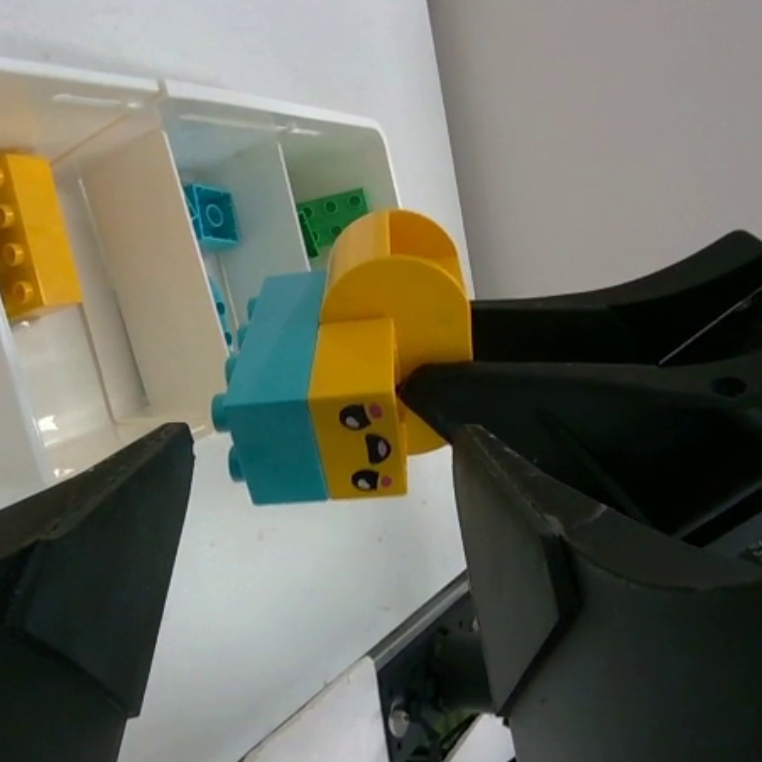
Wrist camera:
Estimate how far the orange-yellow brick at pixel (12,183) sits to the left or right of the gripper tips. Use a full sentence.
I need to move sideways to line up with the orange-yellow brick at pixel (12,183), and the move is 0.133 m to the left.
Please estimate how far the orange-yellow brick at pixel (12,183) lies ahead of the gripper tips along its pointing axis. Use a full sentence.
The fingertips would come level with the orange-yellow brick at pixel (12,183) after a forward move of 0.144 m.
